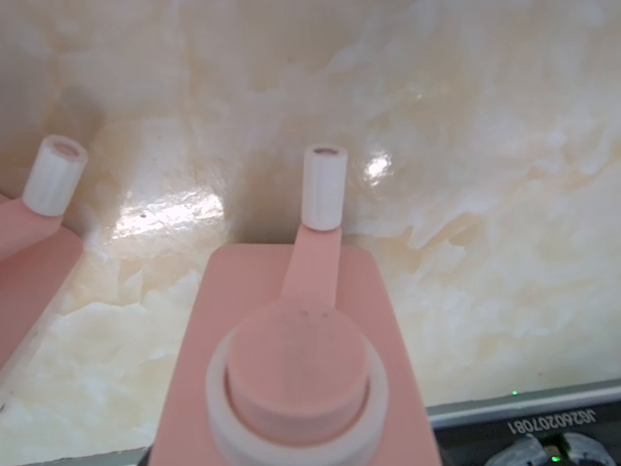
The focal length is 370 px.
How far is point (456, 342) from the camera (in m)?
0.169
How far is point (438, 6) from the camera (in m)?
0.103
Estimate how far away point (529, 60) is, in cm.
11.1
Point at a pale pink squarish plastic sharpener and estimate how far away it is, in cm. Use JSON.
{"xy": [344, 461], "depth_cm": 6.1}
